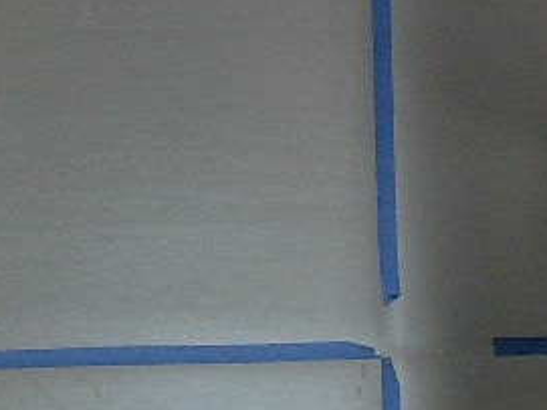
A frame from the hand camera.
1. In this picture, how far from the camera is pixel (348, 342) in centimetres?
50.0 cm
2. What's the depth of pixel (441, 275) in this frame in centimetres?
49.1 cm
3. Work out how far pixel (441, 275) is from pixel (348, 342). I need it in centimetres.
6.2 cm
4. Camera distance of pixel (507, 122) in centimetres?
48.4 cm
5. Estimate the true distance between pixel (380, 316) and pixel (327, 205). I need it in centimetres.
6.6 cm
